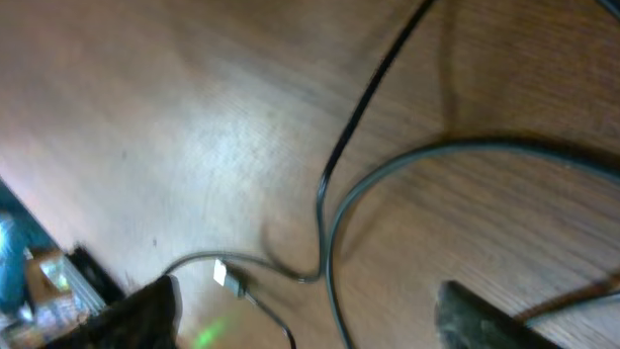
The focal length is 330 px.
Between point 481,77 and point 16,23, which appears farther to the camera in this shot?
point 16,23

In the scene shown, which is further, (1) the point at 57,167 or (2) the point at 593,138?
(1) the point at 57,167

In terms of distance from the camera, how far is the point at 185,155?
0.727 feet

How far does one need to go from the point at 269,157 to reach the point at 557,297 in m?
0.138

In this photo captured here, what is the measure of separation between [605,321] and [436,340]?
0.216ft

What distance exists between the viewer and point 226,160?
0.653 ft

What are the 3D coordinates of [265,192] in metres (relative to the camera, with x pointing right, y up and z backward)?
(-0.025, -0.010, -0.189)

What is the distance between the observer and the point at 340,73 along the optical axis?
0.455 ft

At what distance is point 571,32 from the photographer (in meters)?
0.094

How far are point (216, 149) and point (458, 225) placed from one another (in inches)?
5.53

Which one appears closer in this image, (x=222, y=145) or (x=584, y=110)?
(x=584, y=110)

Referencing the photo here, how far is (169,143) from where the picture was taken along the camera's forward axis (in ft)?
0.747

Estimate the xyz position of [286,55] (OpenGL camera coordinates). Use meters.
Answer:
(-0.011, 0.055, -0.151)

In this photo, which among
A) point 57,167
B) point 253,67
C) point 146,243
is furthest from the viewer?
point 57,167

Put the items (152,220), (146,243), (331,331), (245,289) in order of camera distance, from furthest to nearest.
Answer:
(146,243), (152,220), (245,289), (331,331)

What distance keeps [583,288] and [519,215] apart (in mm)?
32

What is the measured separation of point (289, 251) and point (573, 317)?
131mm

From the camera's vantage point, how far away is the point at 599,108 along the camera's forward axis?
0.313 ft

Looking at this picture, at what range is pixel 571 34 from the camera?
0.094m

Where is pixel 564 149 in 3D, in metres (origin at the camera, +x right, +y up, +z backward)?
(0.081, 0.008, -0.103)

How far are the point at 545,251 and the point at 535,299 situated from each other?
2.2cm

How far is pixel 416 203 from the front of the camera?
0.453ft

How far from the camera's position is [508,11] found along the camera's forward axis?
0.328 ft
